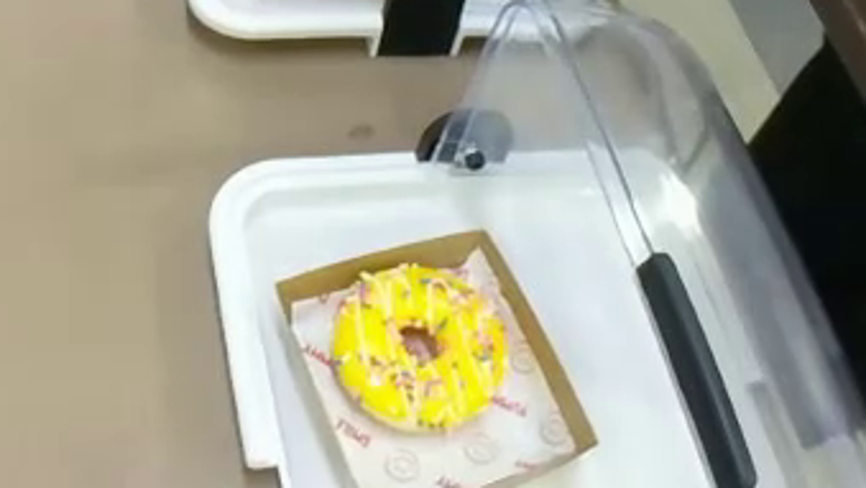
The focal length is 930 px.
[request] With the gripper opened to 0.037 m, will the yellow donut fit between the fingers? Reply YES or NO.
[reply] NO.
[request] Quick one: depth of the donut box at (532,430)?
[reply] It's roughly 0.496 m from the lens.
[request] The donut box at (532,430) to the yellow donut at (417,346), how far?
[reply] The distance is about 0.077 m.
